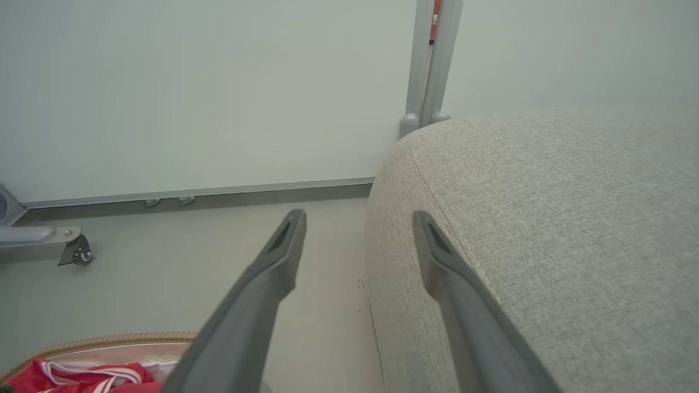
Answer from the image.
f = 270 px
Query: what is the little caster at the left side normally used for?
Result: It lets the frame it's attached to roll across the floor.
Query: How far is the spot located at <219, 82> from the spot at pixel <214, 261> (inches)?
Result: 14.8 in
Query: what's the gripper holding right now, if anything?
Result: Nothing, the jaws are open and empty.
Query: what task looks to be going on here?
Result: Possibly picking up or putting away laundry.
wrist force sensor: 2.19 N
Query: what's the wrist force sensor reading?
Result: The wrist force sensor reads 2.19 N.
